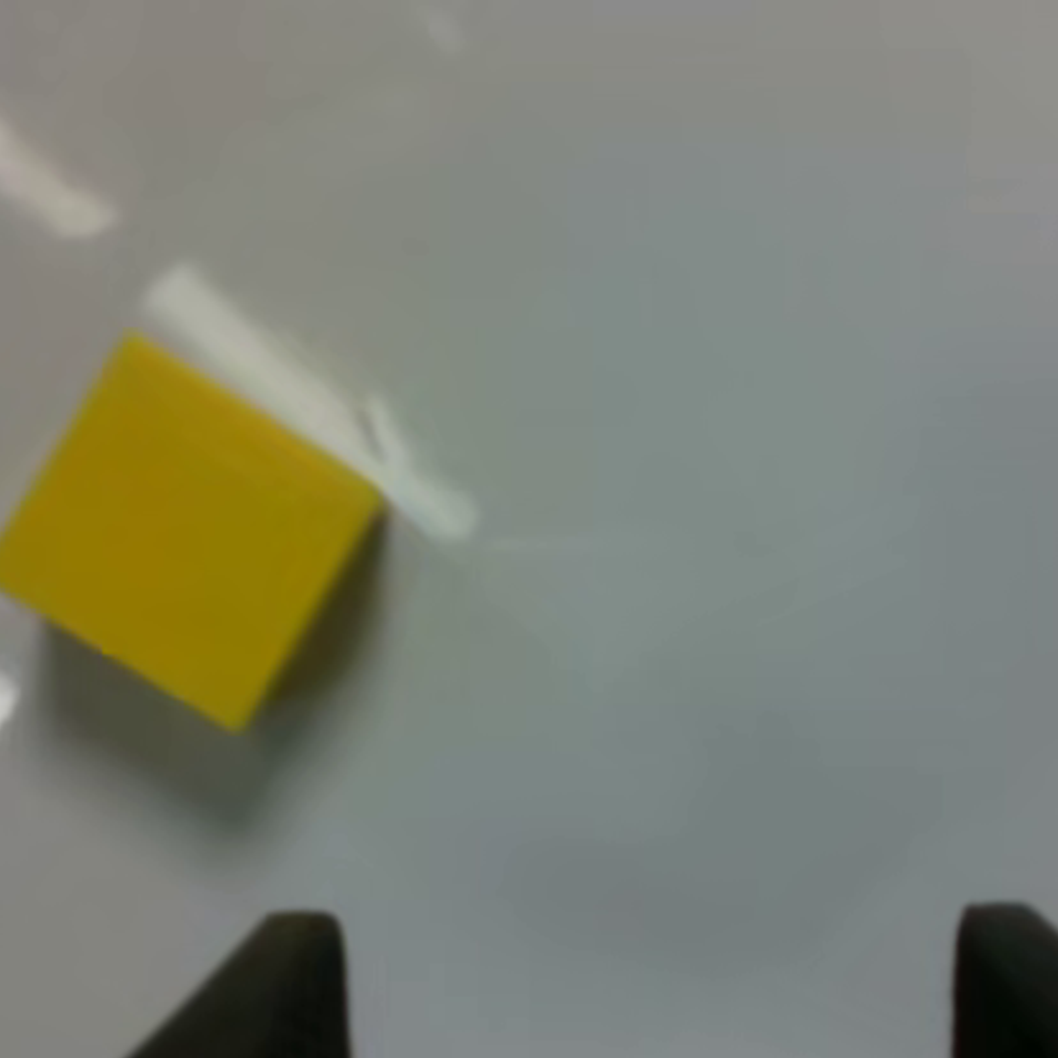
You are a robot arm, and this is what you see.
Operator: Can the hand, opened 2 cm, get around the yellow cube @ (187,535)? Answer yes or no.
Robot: No
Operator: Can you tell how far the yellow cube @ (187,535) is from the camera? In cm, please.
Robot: 22.3 cm
